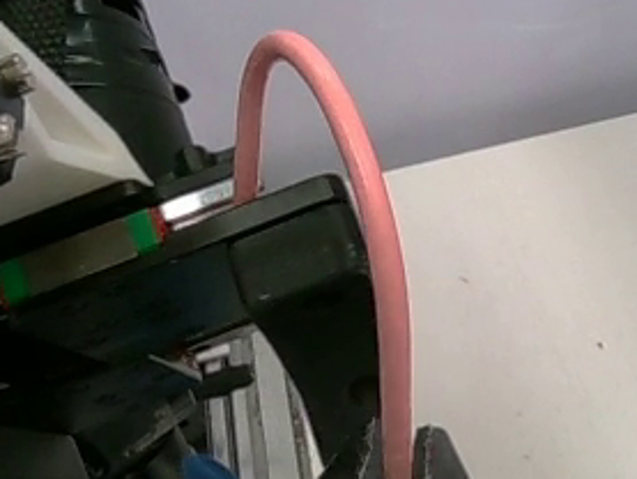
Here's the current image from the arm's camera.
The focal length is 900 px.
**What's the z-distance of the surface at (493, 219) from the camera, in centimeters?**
71.5cm.

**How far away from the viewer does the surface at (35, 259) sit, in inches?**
6.3in.

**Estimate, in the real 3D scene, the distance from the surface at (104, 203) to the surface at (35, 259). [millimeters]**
15mm.

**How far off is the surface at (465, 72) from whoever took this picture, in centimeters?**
78.1cm.

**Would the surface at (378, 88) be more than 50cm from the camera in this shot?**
Yep.

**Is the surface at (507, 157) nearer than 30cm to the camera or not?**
Nope.

